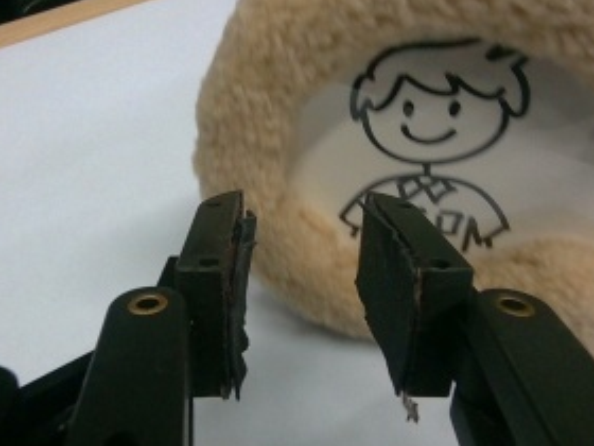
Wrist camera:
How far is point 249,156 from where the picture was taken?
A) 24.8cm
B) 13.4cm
B) 13.4cm

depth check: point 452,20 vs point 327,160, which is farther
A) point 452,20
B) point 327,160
B) point 327,160

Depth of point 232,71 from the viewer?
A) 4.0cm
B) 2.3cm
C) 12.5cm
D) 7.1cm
C) 12.5cm

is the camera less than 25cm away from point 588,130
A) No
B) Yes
B) Yes

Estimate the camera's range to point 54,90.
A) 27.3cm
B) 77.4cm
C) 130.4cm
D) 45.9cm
A) 27.3cm

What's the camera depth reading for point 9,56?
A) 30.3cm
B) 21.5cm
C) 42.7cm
A) 30.3cm

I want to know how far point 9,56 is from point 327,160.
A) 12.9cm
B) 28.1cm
B) 28.1cm

